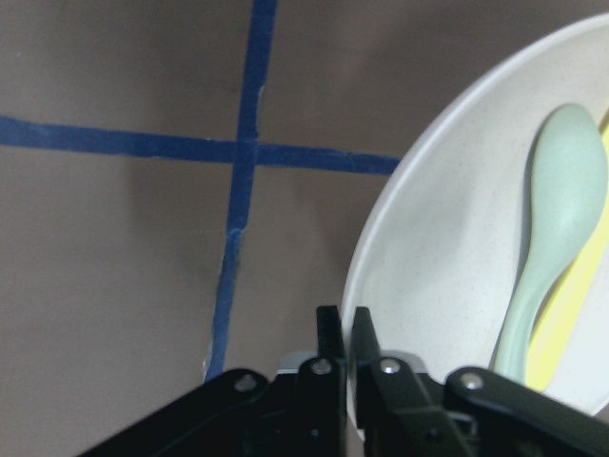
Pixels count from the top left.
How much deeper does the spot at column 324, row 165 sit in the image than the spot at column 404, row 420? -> 13.4 cm
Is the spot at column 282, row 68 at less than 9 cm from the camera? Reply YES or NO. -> NO
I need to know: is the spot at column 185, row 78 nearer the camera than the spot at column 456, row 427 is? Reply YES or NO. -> NO
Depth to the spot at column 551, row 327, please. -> 20.4 cm
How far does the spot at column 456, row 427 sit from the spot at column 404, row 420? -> 0.9 cm
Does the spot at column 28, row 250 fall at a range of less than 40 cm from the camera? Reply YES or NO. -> YES
